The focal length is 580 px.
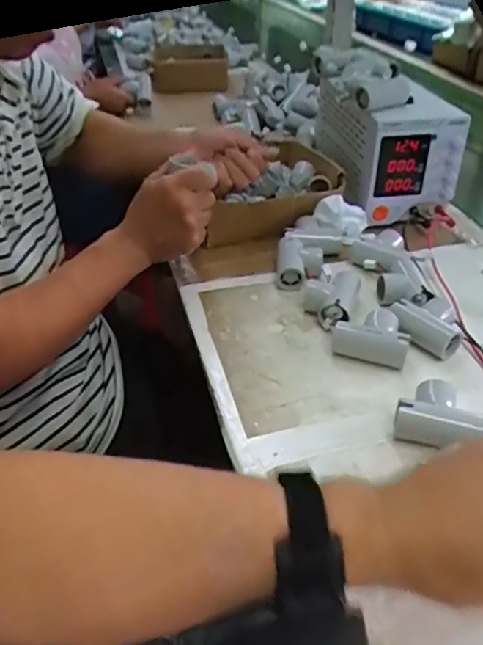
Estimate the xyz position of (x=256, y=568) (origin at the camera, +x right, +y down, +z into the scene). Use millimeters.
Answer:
(8, 129, 301)

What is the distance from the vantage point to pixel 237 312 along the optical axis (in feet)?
2.202

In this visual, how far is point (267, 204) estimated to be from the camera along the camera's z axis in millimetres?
756

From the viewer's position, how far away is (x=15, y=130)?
70.4cm

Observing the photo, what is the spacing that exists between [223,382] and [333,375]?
10.9 centimetres

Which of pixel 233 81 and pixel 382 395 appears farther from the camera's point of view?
pixel 233 81

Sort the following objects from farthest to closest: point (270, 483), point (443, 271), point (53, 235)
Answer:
point (53, 235) → point (443, 271) → point (270, 483)

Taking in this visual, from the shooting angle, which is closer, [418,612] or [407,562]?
[407,562]

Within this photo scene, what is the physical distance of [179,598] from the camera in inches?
11.70

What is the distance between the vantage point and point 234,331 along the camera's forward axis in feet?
2.075

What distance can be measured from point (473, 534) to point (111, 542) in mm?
180

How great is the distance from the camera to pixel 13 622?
26.3 cm

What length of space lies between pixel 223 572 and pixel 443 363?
14.34 inches

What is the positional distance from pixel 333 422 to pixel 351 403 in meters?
0.029

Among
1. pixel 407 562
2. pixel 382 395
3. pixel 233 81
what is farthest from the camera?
pixel 233 81

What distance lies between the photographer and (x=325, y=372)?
1.859ft

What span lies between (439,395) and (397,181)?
0.374 meters

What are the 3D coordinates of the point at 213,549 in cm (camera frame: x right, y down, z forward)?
(-1.4, 11.7, 29.5)

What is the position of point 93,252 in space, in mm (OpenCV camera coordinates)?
(-165, -78, 643)

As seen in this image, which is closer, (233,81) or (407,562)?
(407,562)

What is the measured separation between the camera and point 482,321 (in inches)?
25.09

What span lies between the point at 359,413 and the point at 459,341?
14.7cm

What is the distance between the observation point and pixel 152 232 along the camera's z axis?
622mm
